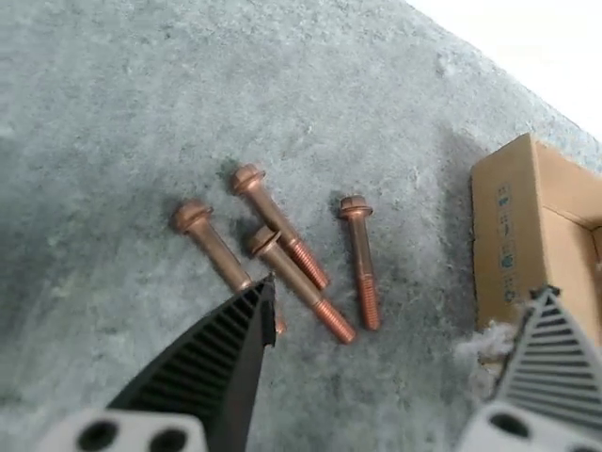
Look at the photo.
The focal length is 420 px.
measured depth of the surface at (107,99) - 22.5 cm
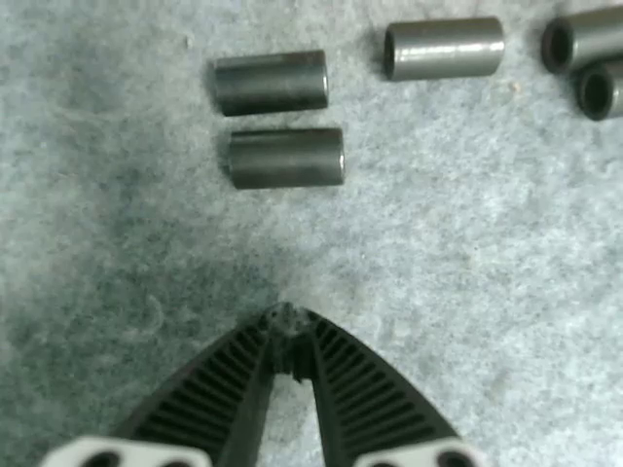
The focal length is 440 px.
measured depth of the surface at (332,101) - 14.8 cm
